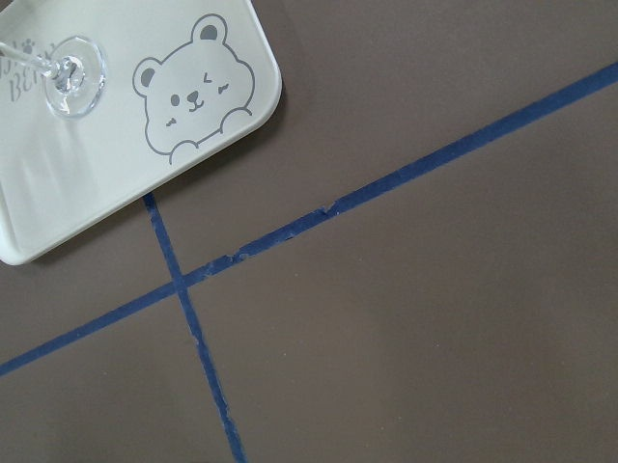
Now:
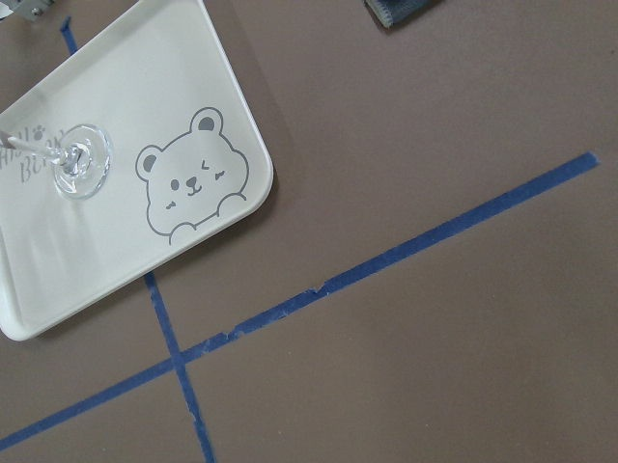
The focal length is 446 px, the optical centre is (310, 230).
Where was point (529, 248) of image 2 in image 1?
[557, 162]
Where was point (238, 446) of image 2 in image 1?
[242, 368]
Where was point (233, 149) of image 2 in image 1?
[237, 60]
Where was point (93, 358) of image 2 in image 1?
[91, 282]
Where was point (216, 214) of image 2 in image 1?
[220, 131]
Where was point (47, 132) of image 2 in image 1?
[37, 46]
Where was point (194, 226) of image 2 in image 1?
[196, 144]
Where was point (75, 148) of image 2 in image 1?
[68, 61]
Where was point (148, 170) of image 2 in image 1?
[146, 85]
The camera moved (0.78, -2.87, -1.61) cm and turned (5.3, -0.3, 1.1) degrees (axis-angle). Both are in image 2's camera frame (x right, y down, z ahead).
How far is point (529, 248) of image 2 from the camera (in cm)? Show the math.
In image 1: (557, 162)
Lens distortion: small
Corrected for the turn = (557, 162) rotated by (-5.3, 0.3, -1.1) degrees = (557, 199)
Parallax in y = 199 - 248 = -49 px
Pixels from centre = 199 - 230 = -31 px
Depth = (focal length * move down - pixels from centre * move ahead) / parallax = (446 * (-2.87) - (-31) * (-1.61)) / (-49) = (-1280.02 - 49.91) / (-49) = -1329.93 / (-49) = 27.1 cm
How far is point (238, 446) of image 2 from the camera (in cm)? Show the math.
In image 1: (242, 368)
Lens distortion: small
Corrected for the turn = (242, 368) rotated by (-5.3, 0.3, -1.1) degrees = (245, 416)
Parallax in y = 416 - 446 = -30 px
Pixels from centre = 416 - 230 = 186 px
Depth = (focal length * move down - pixels from centre * move ahead) / parallax = (446 * (-2.87) - 186 * (-1.61)) / (-30) = (-1280.02 - (-299.46)) / (-30) = -980.56 / (-30) = 32.7 cm
